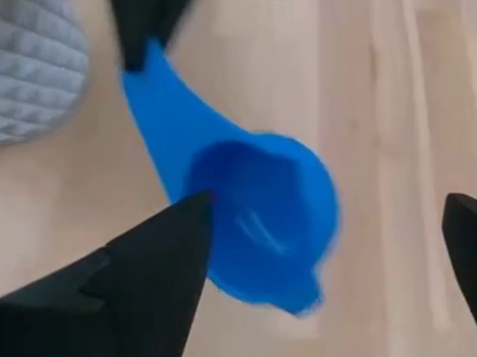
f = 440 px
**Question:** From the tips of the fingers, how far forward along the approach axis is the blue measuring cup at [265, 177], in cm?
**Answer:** 3.0

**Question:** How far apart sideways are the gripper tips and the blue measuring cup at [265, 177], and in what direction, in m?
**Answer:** left 0.017

